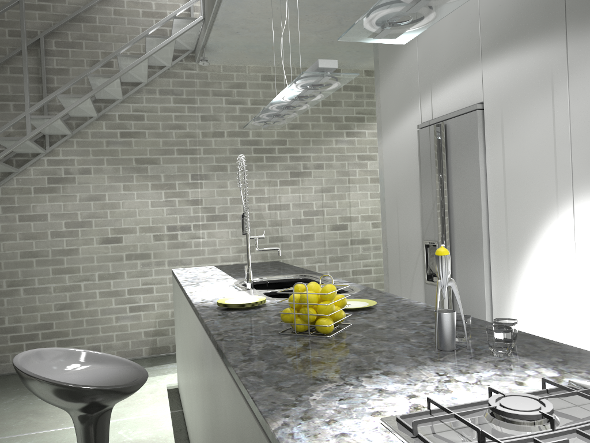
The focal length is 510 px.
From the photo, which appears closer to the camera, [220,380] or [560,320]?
[220,380]

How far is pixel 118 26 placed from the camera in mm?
5107

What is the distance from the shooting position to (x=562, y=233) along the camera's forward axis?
8.80 ft

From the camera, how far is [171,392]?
4095mm

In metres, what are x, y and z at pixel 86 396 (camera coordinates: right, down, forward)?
(-0.67, 0.56, 1.64)

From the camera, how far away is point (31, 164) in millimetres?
4833

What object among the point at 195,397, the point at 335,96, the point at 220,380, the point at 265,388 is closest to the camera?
the point at 265,388

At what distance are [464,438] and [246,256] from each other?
469 centimetres

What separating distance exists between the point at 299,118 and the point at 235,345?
4352 mm

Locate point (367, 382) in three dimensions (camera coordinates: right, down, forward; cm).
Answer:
(17, 37, 118)

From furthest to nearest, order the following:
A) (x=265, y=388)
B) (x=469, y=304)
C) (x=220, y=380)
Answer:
1. (x=469, y=304)
2. (x=220, y=380)
3. (x=265, y=388)

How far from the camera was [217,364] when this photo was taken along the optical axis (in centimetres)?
165

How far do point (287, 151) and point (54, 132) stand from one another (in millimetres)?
2323

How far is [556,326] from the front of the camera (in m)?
2.75

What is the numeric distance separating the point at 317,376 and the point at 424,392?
0.26 meters

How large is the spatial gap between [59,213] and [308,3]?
120 inches

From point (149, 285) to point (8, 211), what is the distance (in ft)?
4.86

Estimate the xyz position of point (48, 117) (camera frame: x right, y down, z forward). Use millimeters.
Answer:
(-1994, -840, 4127)

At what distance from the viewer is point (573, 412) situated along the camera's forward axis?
94 centimetres

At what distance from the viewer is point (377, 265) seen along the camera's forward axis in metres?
5.91

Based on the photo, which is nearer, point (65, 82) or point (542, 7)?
point (542, 7)

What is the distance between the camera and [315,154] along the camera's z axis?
18.7 ft

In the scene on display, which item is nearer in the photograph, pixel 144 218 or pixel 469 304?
pixel 469 304
